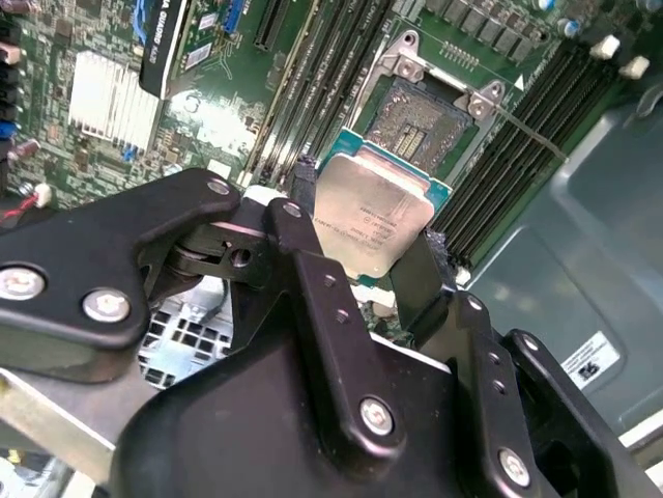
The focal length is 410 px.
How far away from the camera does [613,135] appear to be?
0.743ft

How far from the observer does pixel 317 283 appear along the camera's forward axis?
0.082 meters

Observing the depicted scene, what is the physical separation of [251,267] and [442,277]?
6.0 centimetres

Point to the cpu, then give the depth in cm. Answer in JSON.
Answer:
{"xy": [373, 214], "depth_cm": 14.5}

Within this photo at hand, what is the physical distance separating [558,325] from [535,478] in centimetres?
16.4

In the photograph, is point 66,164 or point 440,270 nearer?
point 440,270

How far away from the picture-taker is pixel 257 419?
5.9 centimetres

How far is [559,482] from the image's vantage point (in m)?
0.087

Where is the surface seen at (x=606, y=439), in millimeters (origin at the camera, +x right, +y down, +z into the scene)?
(60, 41, 88)

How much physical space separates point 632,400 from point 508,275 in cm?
11.0

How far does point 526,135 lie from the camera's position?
236mm

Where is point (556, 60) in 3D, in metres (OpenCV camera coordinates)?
(0.119, -0.098, 0.213)

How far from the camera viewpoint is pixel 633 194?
0.652 ft

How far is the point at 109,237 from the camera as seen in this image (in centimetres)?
7.2

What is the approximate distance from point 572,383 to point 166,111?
23.2cm

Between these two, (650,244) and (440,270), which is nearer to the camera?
(440,270)

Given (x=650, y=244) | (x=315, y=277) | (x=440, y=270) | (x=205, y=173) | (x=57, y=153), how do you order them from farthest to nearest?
(x=57, y=153)
(x=650, y=244)
(x=440, y=270)
(x=205, y=173)
(x=315, y=277)

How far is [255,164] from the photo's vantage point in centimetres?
24.5
